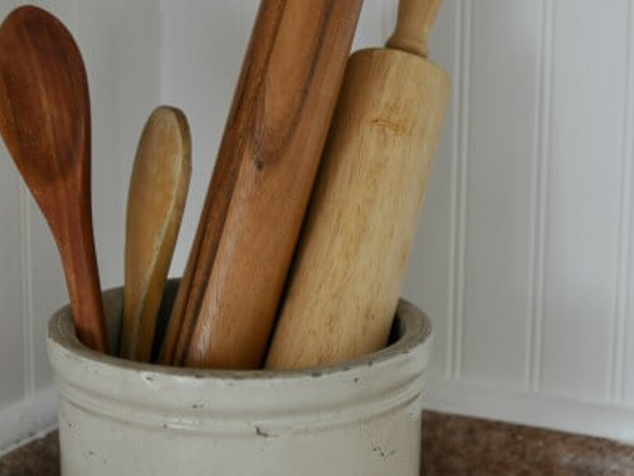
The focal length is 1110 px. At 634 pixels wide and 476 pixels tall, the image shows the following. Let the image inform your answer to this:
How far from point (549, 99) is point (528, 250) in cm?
8

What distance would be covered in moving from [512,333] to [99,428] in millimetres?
243

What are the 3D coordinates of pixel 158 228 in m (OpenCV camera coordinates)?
(-0.07, 0.00, 0.49)

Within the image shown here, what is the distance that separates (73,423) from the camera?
46cm

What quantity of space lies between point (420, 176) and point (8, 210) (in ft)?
0.69

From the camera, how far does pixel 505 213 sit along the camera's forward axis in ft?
1.93

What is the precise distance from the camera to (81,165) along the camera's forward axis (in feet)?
1.57

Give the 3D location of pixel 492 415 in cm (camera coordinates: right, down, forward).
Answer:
(9, 10, 60)

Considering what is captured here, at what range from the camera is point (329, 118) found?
0.46m

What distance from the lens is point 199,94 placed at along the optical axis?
65 centimetres

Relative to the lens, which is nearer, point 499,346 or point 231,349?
point 231,349

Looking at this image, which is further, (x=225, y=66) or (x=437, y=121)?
(x=225, y=66)

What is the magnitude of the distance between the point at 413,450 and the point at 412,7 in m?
0.19

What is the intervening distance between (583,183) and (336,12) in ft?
0.62

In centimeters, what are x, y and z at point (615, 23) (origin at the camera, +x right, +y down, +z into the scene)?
(15, -11, 55)

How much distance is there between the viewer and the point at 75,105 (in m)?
0.48

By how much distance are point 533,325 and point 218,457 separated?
0.23 m

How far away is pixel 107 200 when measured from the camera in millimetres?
628

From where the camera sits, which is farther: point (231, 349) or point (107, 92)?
point (107, 92)

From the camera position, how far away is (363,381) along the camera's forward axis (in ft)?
1.44

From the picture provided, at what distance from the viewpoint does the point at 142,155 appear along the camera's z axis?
19.3 inches
